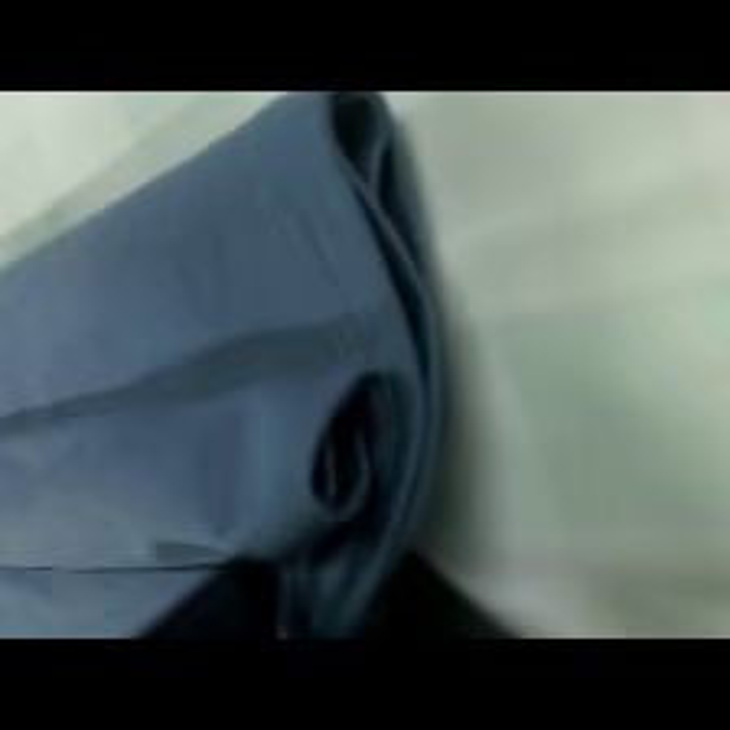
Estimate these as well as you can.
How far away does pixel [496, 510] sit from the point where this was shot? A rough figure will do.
Pixel [496, 510] is at a depth of 16 cm.
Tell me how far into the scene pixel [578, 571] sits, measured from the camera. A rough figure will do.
The estimated depth of pixel [578, 571] from the camera is 15 cm.
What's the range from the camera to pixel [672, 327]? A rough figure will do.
In this image, the depth of pixel [672, 327] is roughly 12 cm.
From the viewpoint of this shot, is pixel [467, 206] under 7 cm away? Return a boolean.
false
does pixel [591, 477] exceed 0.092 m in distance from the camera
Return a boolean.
true
